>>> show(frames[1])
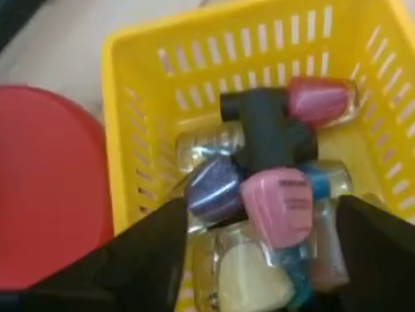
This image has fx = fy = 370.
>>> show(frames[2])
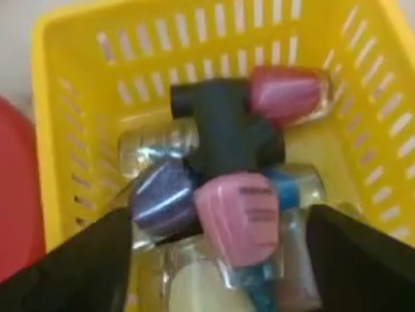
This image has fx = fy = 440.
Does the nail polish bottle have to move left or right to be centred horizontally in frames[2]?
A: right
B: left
B
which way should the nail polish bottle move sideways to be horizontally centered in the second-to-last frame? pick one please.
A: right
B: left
B
